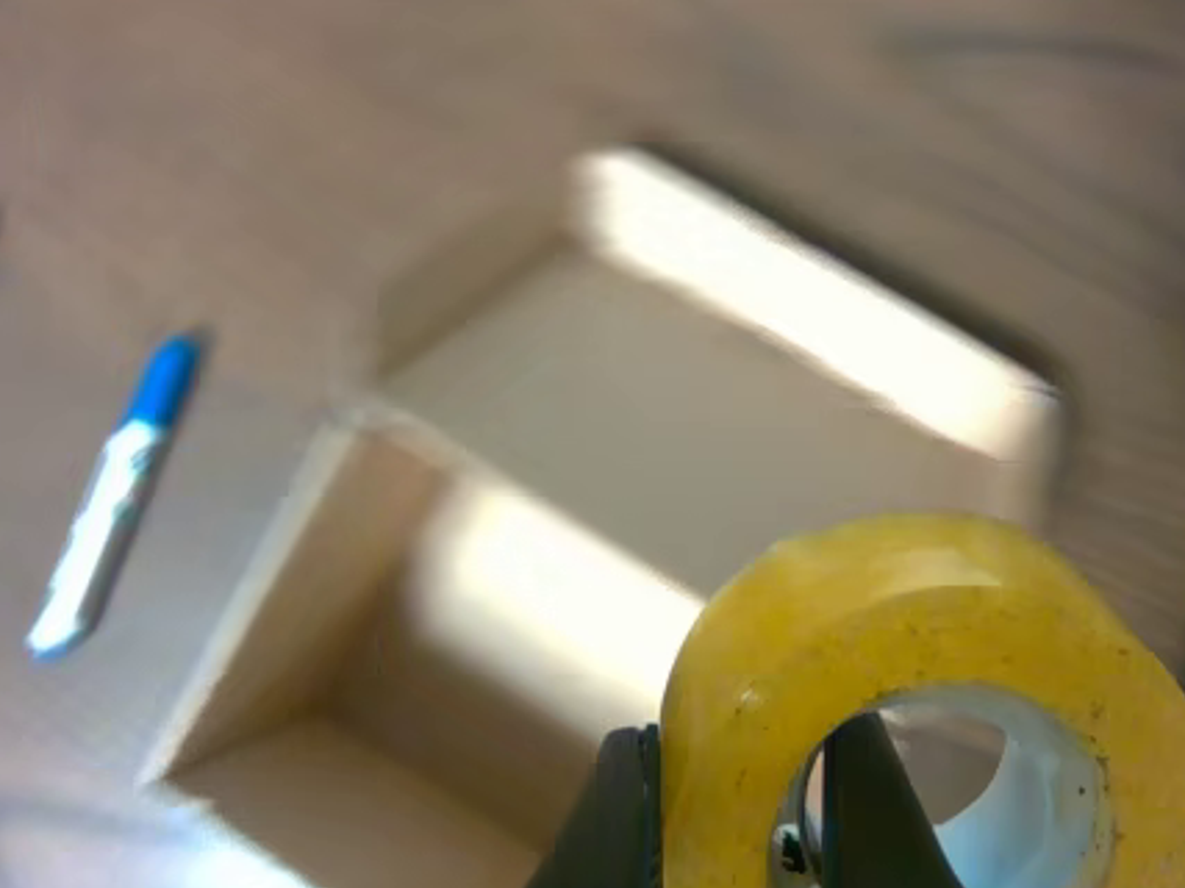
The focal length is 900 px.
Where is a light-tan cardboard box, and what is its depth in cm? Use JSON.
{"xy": [667, 395], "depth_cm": 32.4}
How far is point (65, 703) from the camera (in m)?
0.385
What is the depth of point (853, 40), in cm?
36.9
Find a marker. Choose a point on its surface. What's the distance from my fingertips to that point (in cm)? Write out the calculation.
Where the fingertips would meet: pixel (722, 790), depth ≈ 9.5 cm
Marker: pixel (106, 520), depth ≈ 38.4 cm
Forward = object depth − fingertip depth = 38.4 − 9.5 = 28.9 cm
Right of the fingertips ≈ -26.6 cm
Down from the fingertips ≈ -0.9 cm
Straight-line distance = √(forward² + right² + down²) = √(28.9² + (-26.6)² + (-0.9)²) = 39.3 cm
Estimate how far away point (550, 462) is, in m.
0.285
